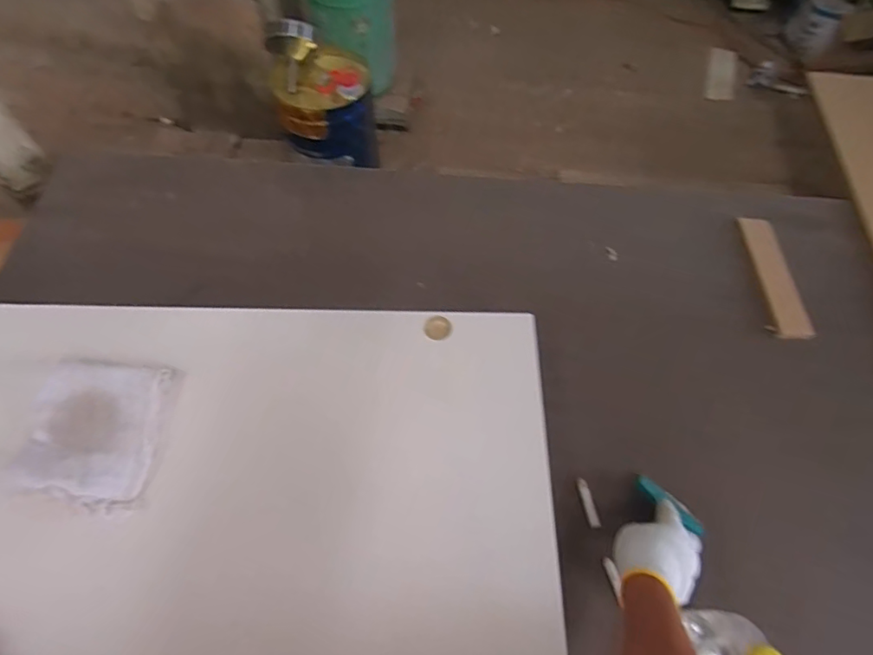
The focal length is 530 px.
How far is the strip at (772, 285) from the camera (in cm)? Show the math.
Edge pixels: (745, 217), (793, 339)
Real size ≈ 21.8 cm
Size in the image = √((793 − 745)² + (339 − 217)²) = 131 px
Distance from the camera = focal length × real size / size in the image = 530 × 21.8 / 131 = 88.2 cm
